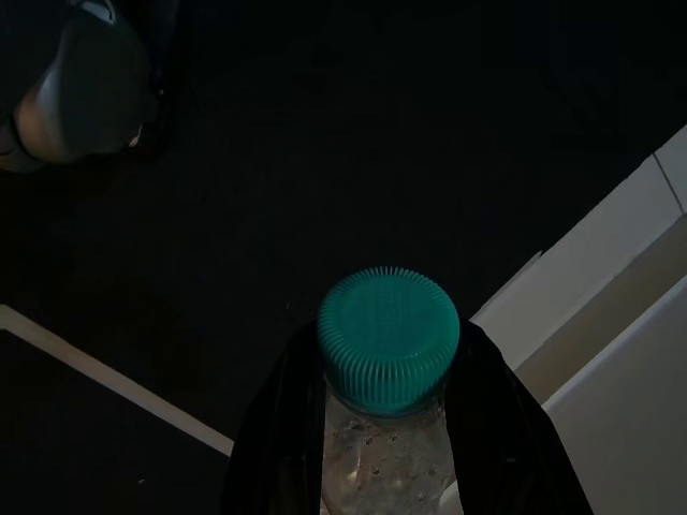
[request] Depth-wise, the point at x=443, y=191 or the point at x=397, y=480: which comes first?
[reply] the point at x=397, y=480
[request] How far off is the teal ribbed cap at x=389, y=336 from whoever took this picture?
[reply] approx. 3.2in
[request] how far between the point at x=388, y=304 and the teal ribbed cap at x=389, y=336
[reply] approx. 0.3in
[request] Give me the depth of the point at x=632, y=236.
[reply] approx. 26.6in
[request] Give me the range from the camera to the point at x=33, y=305.
[reply] approx. 21.1in
